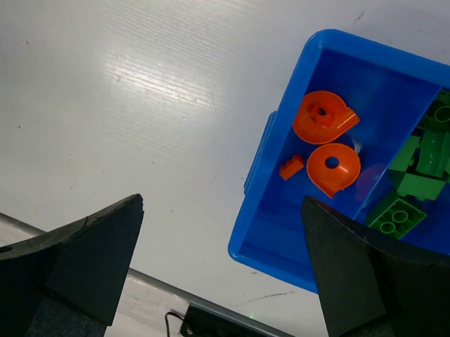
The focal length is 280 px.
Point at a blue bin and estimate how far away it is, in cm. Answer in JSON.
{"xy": [389, 84], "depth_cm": 23.1}
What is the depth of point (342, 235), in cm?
9.3
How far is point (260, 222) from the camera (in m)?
0.29
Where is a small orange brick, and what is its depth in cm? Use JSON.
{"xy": [296, 164], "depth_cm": 26.7}
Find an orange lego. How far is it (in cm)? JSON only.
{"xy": [324, 117], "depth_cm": 24.0}
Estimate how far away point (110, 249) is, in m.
0.11
